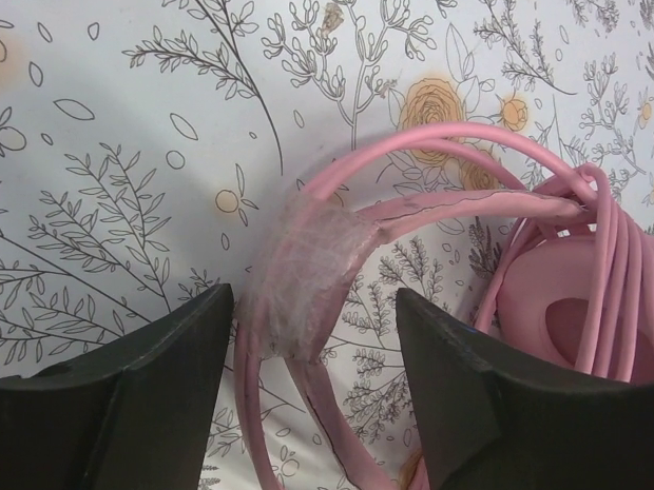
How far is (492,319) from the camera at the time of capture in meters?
0.21

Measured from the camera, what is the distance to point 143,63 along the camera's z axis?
0.13 metres

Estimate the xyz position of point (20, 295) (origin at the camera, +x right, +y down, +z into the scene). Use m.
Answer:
(-0.092, 0.015, 0.121)

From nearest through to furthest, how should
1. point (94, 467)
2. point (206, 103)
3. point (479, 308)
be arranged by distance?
point (94, 467), point (206, 103), point (479, 308)

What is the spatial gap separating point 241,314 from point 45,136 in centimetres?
7.9

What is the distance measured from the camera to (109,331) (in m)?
0.13

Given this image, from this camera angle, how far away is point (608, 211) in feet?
0.50

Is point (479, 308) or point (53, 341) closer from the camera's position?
point (53, 341)

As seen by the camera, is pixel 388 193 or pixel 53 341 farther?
pixel 388 193

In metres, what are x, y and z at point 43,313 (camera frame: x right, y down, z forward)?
(-0.088, 0.021, 0.124)

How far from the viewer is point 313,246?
0.409 feet

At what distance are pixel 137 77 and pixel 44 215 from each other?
0.05 meters

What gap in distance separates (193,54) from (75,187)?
58 mm

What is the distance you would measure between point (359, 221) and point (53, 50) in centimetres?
10.3

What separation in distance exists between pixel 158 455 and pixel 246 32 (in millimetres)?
133

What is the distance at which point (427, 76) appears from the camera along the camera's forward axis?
18.6 cm

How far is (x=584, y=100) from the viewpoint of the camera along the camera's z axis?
0.805ft

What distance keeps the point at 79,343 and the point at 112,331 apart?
10 mm

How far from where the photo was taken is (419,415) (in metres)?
0.12

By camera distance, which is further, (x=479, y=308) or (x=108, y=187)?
(x=479, y=308)

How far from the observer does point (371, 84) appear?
6.77 inches

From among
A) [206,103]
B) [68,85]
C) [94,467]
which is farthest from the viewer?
[206,103]

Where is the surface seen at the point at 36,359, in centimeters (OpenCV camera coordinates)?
(-9.0, 3.6, 12.5)
